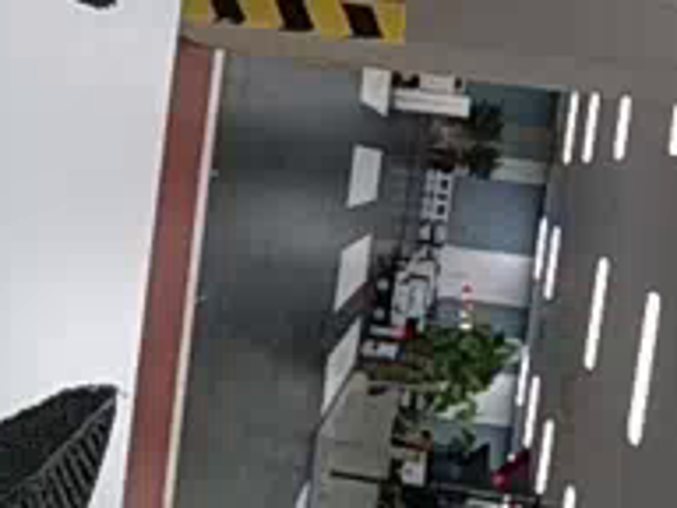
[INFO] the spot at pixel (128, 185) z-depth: 50.2 cm
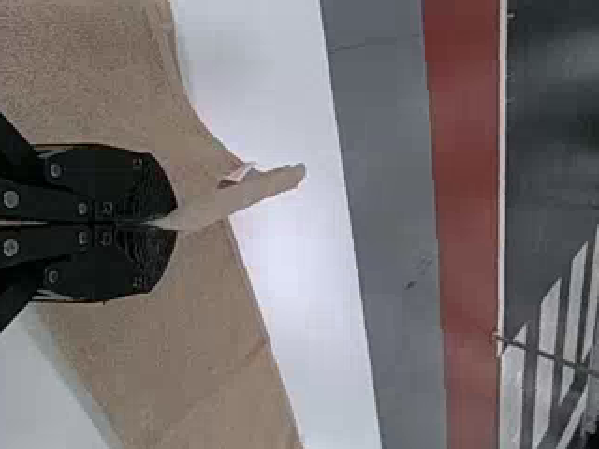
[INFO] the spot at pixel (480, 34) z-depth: 224.8 cm
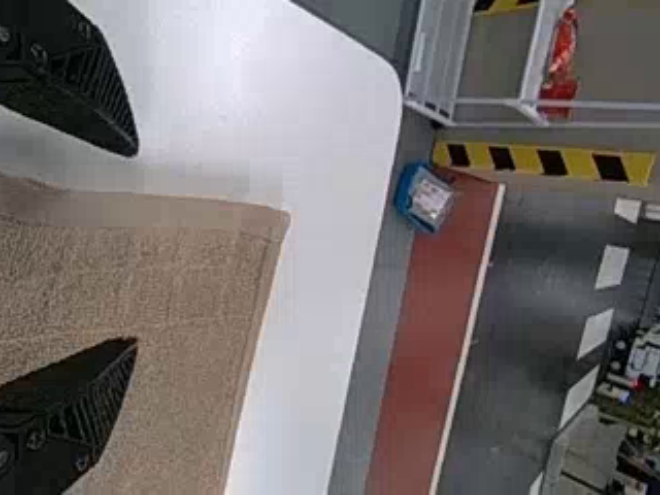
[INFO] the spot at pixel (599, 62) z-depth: 159.2 cm
